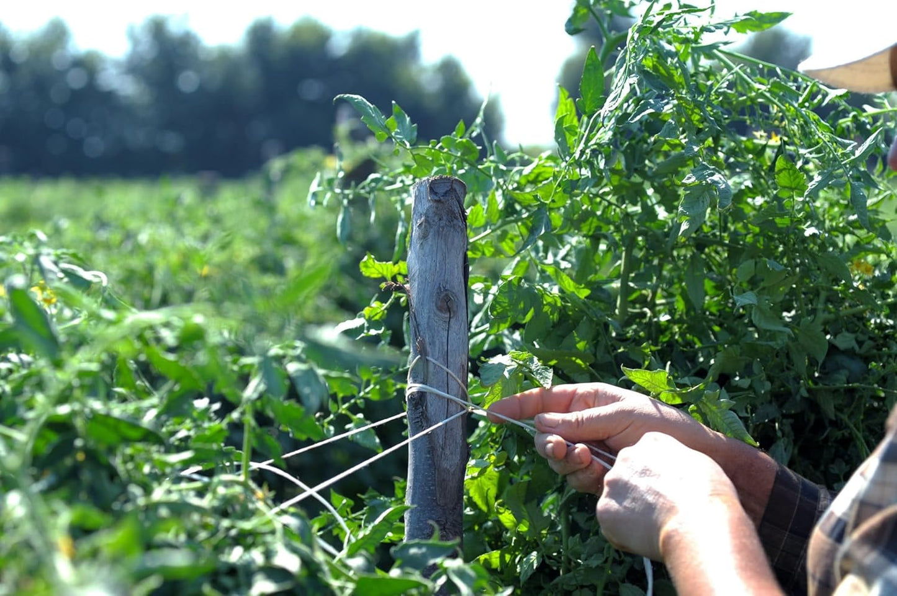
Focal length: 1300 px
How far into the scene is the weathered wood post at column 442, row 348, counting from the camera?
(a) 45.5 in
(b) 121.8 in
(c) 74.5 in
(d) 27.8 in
a
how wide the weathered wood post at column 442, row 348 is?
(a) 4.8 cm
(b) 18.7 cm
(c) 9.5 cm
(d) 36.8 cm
a
